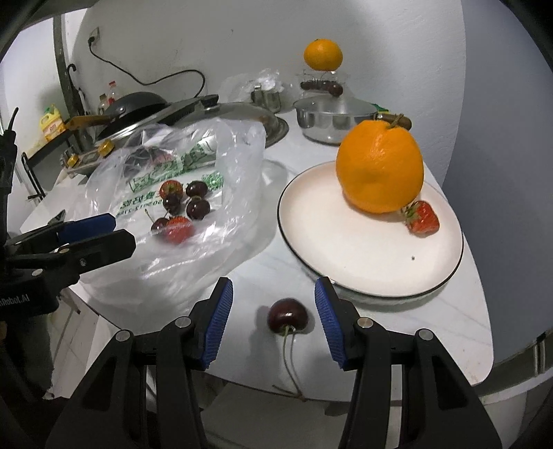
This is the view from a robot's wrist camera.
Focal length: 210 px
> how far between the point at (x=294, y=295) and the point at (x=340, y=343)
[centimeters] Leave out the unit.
9.9
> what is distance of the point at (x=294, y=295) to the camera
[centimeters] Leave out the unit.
16.8
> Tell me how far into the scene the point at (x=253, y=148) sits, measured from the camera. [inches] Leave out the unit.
8.7
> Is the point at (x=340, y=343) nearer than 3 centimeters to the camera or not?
Nope.
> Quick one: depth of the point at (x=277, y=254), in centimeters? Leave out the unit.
19.9
